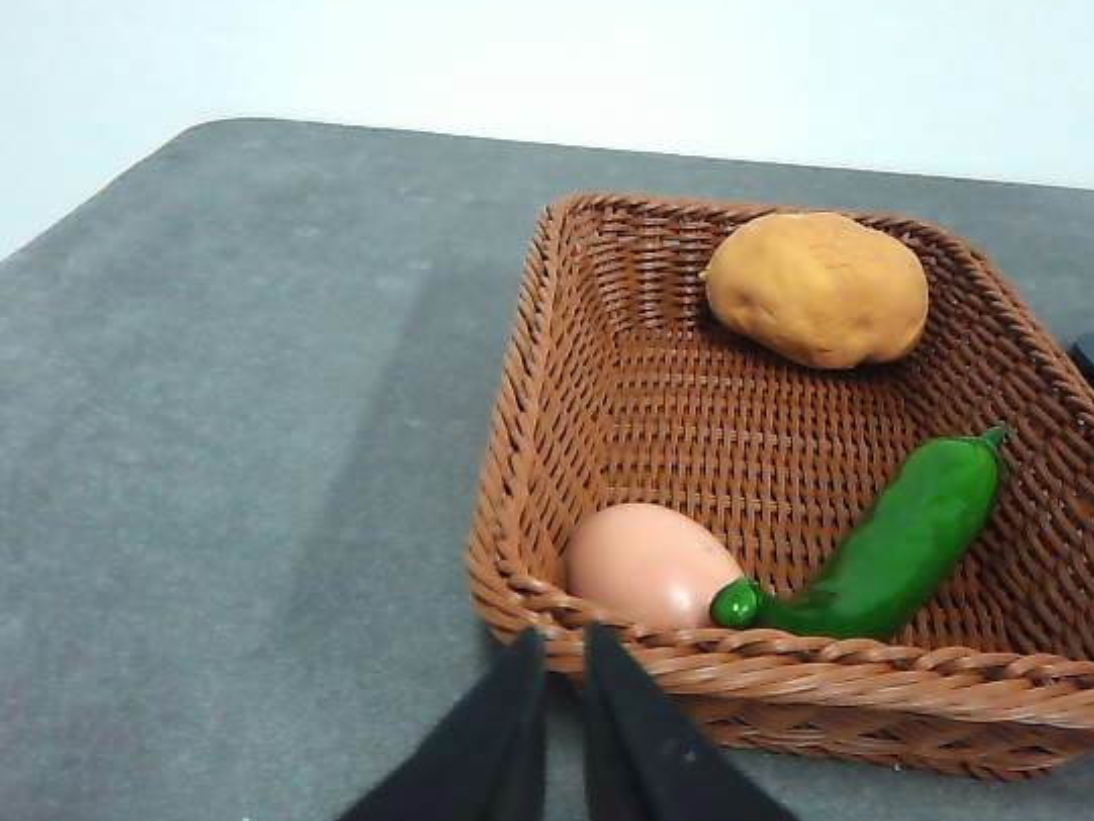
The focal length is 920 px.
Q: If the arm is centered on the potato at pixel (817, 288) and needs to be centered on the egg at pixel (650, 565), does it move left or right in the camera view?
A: Left
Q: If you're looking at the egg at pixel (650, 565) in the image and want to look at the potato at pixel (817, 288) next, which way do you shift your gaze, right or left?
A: Right
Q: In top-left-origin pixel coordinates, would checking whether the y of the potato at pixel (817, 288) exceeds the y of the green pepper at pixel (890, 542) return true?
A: No
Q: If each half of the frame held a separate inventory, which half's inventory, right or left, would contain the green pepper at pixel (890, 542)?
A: Right
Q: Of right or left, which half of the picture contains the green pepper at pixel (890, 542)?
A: Right
